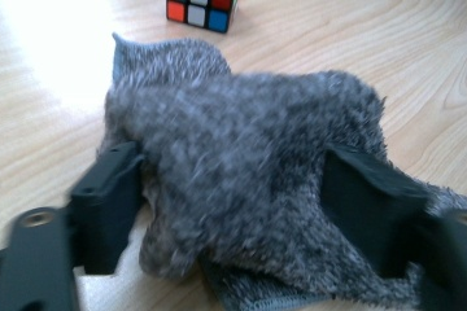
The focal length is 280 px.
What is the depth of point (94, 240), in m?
0.068
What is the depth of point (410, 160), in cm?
18.2
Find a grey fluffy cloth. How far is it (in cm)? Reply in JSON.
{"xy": [232, 132], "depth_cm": 8.9}
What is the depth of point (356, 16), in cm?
28.8
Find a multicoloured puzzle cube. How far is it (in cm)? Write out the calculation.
Position in the image: (208, 14)
Edges: (167, 16), (232, 16)
Apparent span = 232 − 167 = 65 px
Real span ≈ 5.7 cm
Depth = focal length × real span ÷ apparent span = 280 × 5.7 ÷ 65 = 24.6 cm
